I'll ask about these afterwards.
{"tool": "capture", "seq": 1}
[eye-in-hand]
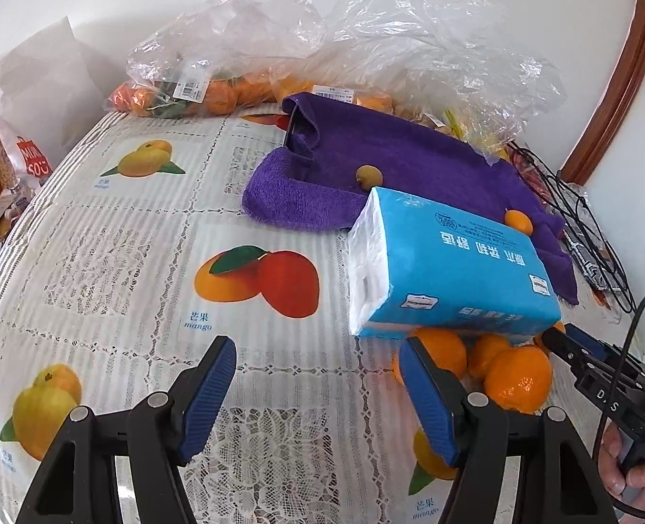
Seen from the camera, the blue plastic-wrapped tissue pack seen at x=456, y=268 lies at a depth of 6.0 in.
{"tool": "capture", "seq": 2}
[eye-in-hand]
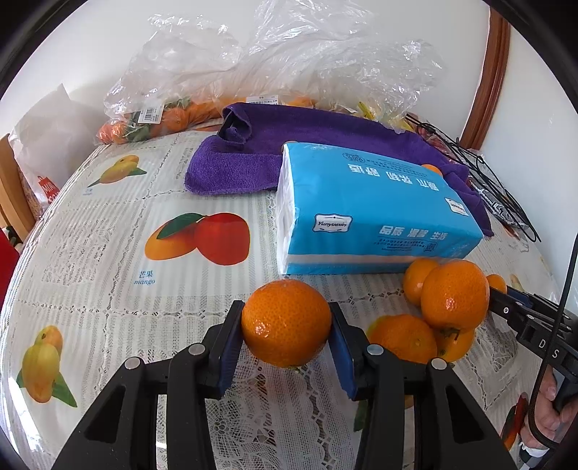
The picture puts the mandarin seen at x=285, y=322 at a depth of 3.4 in.
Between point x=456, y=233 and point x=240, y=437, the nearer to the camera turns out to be point x=240, y=437.
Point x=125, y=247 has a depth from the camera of 5.6 in.
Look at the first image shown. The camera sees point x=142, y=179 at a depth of 8.7 in.
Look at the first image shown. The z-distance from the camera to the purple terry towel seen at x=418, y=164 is 13.4 in.
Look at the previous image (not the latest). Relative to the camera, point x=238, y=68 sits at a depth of 10.2 in.
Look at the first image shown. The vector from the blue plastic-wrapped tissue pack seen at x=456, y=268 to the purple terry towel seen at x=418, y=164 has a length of 9.1 in.
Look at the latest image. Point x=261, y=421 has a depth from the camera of 3.3 in.
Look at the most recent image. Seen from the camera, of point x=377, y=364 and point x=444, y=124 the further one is point x=444, y=124.
